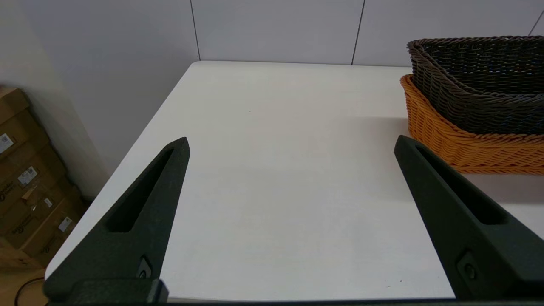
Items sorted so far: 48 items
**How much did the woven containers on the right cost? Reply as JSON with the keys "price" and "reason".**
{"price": null, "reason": "The photo doesn't show what they cost, so I can't tell."}

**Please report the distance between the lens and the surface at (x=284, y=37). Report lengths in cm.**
around 67.2 cm

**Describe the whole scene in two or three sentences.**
A white table stands against pale grey panels, with two stacked woven baskets, a dark brown one and an orange one, at its right side. Cardboard boxes are piled up on the left, beyond the table. Two black gripper fingers reach into view from the bottom corners.

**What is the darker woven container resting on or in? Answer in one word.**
Basket

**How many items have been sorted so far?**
48 items

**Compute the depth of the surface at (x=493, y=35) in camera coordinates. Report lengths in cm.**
around 66.1 cm

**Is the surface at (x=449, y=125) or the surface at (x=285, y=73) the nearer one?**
the surface at (x=449, y=125)

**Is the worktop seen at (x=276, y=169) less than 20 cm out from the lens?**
no

